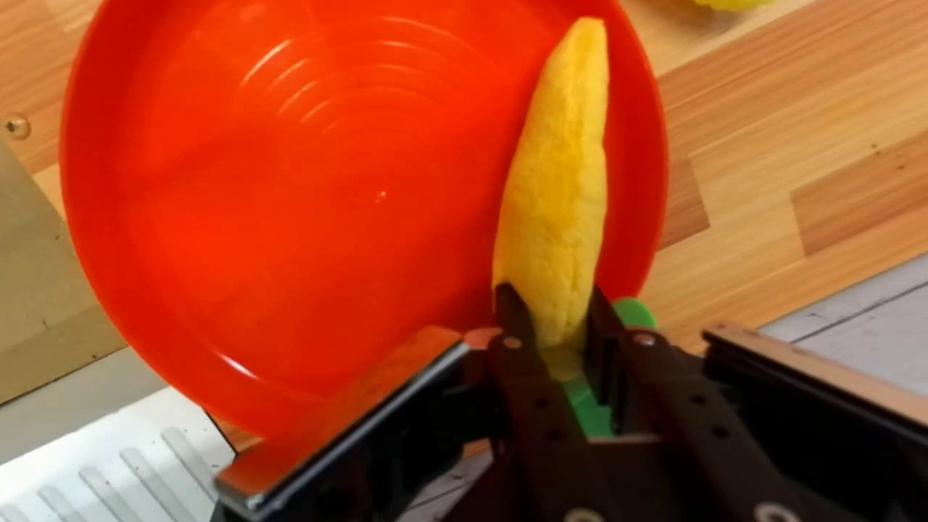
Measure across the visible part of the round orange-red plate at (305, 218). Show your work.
Real size: about 18.9 cm
Opposite edges: (67, 218), (663, 218)
Size in pixels = 663 - 67 = 596 px
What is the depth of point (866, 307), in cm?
21.6
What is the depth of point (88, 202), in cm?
16.6
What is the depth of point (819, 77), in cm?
19.0
